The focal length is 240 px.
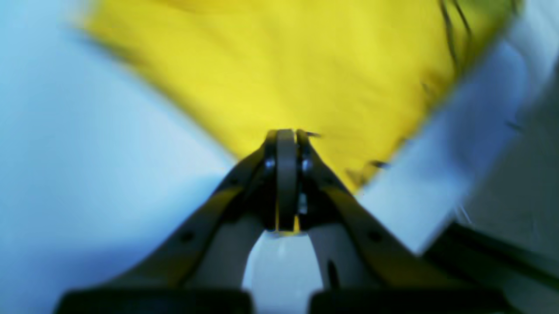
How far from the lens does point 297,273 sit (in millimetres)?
182

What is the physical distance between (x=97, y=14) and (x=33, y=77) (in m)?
0.071

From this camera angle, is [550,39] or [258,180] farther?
[550,39]

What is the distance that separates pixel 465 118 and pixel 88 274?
31.8 cm

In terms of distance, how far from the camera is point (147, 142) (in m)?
0.180

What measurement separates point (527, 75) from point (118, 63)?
30.7cm

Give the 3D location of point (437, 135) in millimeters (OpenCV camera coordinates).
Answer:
(114, -18, 176)

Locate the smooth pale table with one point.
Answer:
[87, 152]

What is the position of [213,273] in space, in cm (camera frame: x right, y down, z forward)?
(-1.9, 3.1, 6.4)

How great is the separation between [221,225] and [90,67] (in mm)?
193

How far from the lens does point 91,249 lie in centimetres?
18.7

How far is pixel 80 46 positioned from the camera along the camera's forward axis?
18.0 cm

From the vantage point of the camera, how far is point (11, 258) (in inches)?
7.59

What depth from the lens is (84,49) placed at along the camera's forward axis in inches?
7.07

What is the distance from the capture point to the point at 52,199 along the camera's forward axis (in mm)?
187

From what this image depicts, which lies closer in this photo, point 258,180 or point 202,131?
point 258,180

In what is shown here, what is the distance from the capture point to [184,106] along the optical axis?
0.584ft
